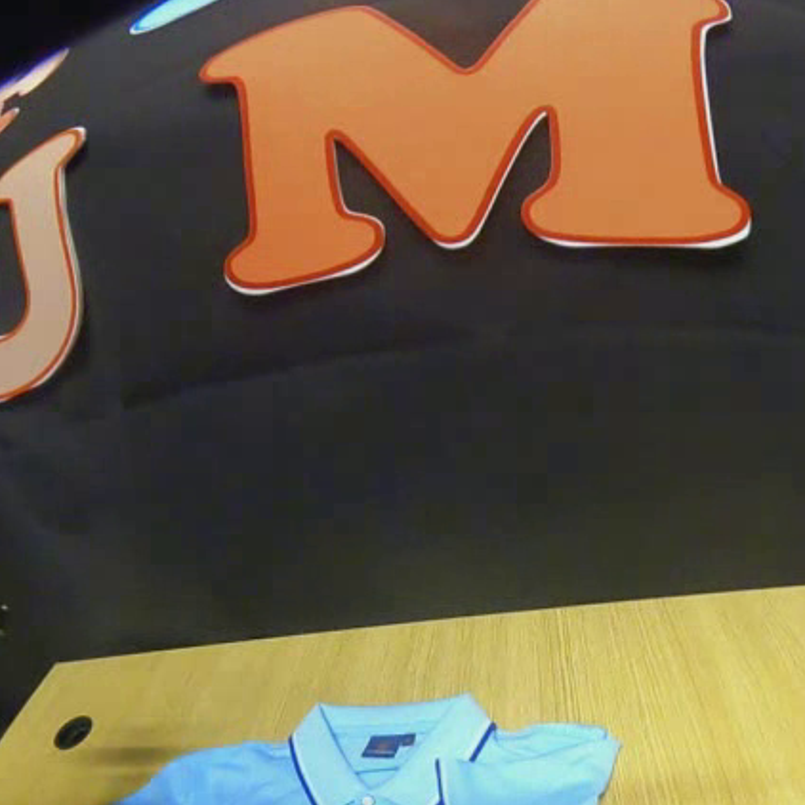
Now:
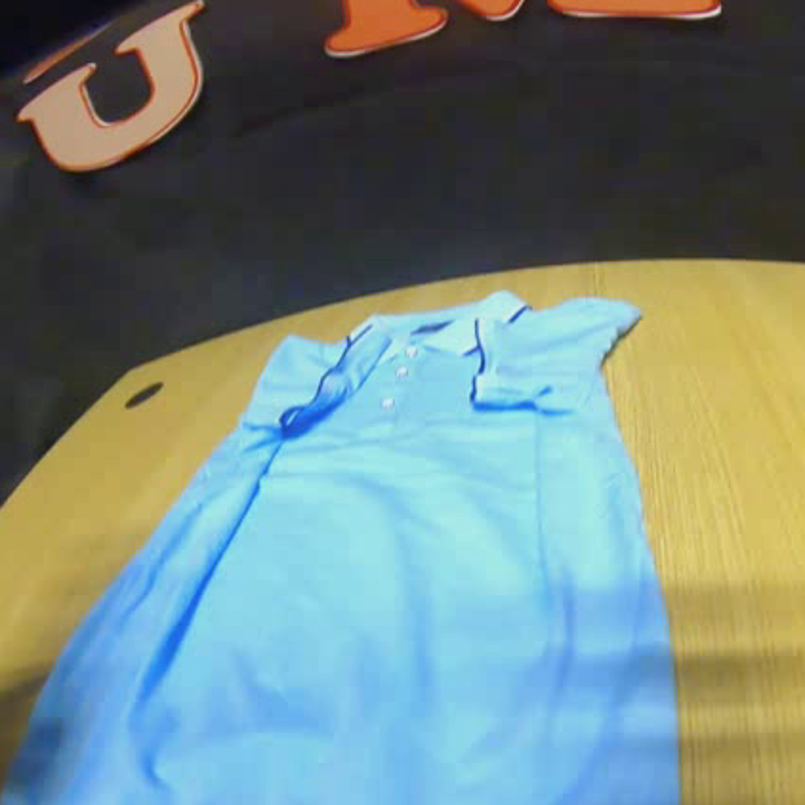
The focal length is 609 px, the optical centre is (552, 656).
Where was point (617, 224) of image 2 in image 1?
[583, 562]
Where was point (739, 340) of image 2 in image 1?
[732, 785]
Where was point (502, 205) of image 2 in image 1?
[453, 542]
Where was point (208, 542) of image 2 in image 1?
out of view
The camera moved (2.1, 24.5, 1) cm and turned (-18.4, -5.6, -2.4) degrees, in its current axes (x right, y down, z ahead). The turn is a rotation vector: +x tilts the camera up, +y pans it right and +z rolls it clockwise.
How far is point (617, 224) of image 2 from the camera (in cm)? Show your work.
Match in image 1: (583, 562)
Lens distortion: too large to triangulate
Depth by eye ≈ 47.9 cm
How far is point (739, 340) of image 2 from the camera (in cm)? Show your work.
Match in image 1: (732, 785)
Lens distortion: too large to triangulate
Depth by eye ≈ 38.2 cm
